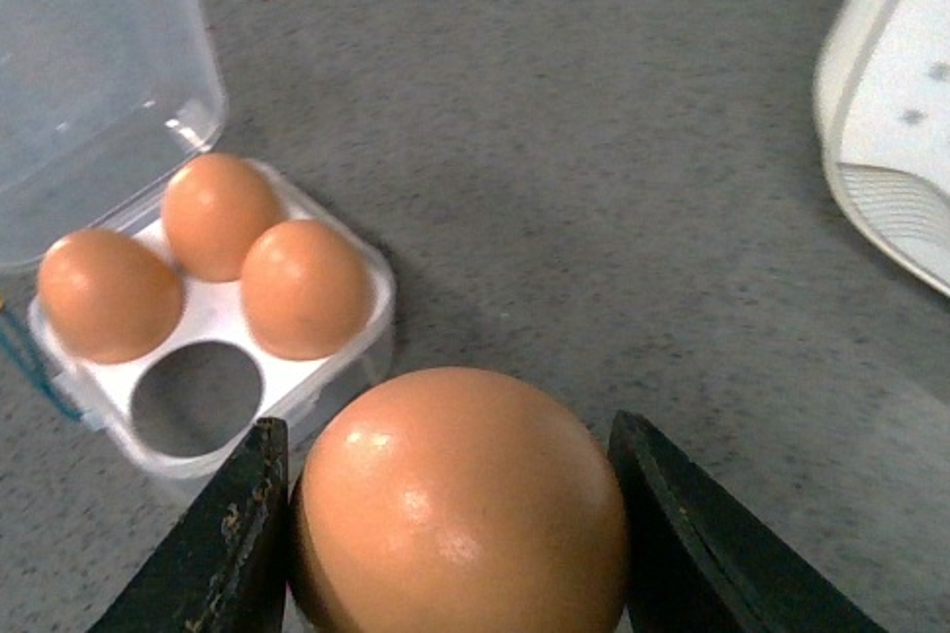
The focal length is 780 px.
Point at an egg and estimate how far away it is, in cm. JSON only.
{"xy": [459, 581], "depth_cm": 7.7}
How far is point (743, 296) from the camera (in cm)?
28.1
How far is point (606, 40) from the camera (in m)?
0.38
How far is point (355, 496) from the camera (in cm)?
8.4
